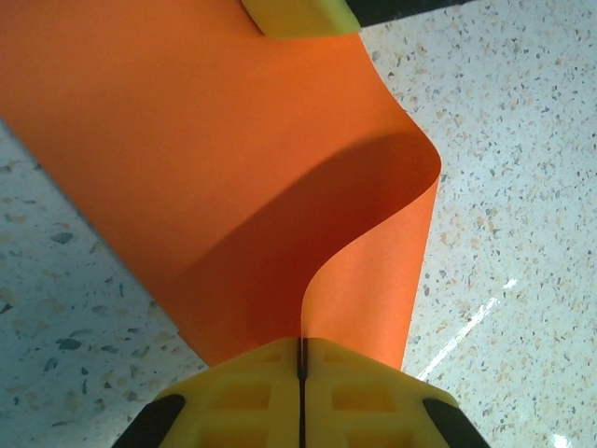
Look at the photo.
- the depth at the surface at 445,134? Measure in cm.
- 13.4 cm.
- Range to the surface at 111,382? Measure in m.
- 0.094 m.
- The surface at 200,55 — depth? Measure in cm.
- 9.5 cm.
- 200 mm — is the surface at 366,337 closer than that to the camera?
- Yes.
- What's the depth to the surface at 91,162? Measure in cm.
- 8.7 cm.
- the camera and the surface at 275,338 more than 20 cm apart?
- No.
